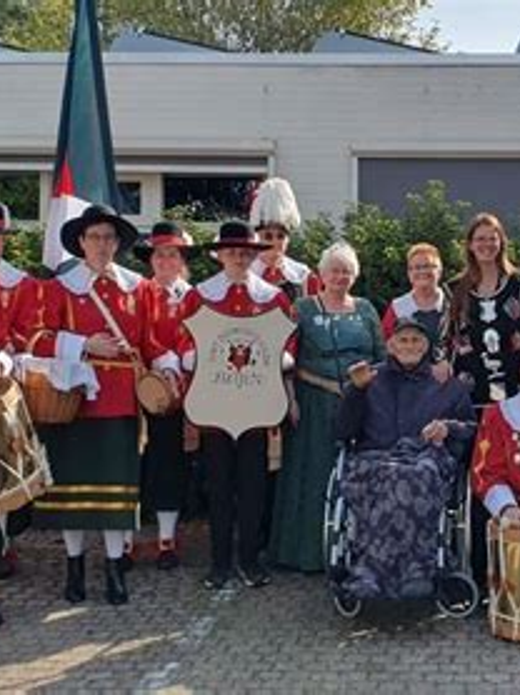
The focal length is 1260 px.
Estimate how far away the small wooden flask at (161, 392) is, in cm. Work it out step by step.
Edges: (135, 392), (181, 392)
True span: about 23.1 cm
Span in pixels = 181 - 135 = 46 px
Distance from the camera = focal length * true span / span in pixels = 1260 * 23.1 / 46 = 632.7 cm
